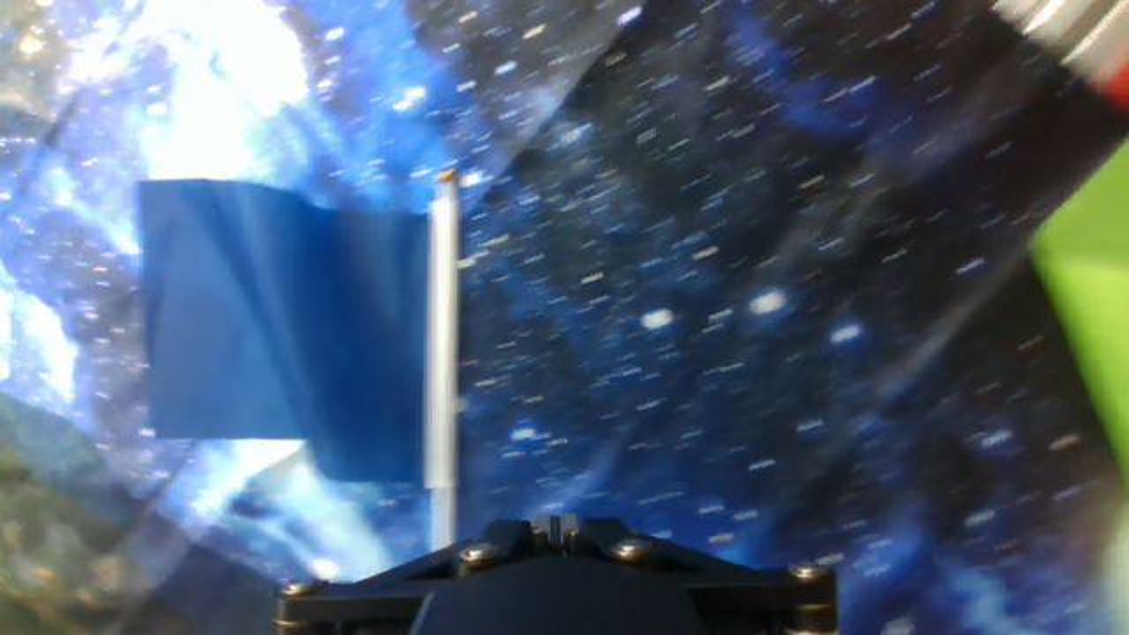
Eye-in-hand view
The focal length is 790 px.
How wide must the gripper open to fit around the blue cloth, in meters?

0.152 m

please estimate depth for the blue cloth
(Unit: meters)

0.388 m

